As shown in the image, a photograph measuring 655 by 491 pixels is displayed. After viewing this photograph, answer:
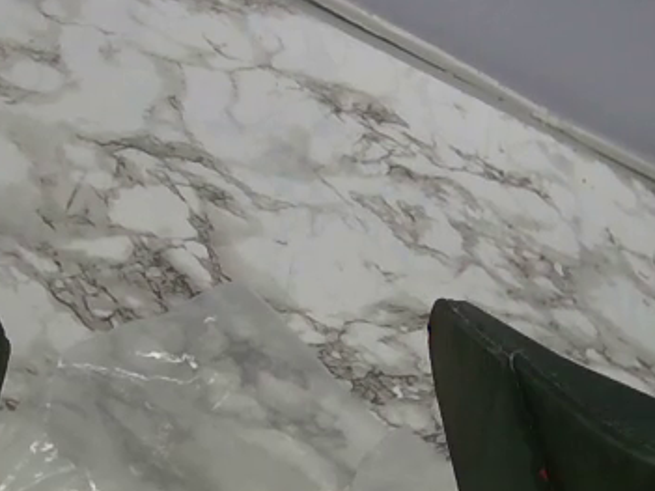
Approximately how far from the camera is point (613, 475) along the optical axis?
81 millimetres

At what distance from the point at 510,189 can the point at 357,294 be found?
199 millimetres

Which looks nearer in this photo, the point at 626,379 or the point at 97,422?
the point at 97,422

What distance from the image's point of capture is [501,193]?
0.631 m

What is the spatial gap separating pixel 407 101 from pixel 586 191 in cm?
18.7

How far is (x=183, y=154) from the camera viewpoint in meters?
0.505

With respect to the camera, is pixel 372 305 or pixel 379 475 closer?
pixel 379 475

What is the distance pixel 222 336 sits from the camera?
456 mm

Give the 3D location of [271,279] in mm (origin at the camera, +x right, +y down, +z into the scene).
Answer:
(-38, 22, 491)

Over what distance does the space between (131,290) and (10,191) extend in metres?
0.097

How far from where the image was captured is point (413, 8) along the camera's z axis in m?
0.662

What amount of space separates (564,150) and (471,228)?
164 millimetres

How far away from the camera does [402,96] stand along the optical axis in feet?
2.077

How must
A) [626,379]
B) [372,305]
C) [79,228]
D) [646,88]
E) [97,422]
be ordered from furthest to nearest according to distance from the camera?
[646,88] → [626,379] → [372,305] → [79,228] → [97,422]

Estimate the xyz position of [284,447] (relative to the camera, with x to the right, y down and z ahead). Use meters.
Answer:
(-0.026, 0.121, 0.442)

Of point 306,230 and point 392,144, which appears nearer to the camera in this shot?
point 306,230

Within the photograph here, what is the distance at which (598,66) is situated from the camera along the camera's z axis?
68.1 cm

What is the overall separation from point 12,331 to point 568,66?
21.02 inches

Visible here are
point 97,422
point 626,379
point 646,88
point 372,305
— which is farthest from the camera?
point 646,88

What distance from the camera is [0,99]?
45.9 cm

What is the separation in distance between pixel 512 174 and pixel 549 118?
0.100 metres

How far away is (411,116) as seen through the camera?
626 mm

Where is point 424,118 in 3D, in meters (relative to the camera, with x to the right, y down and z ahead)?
(0.081, -0.108, 0.632)
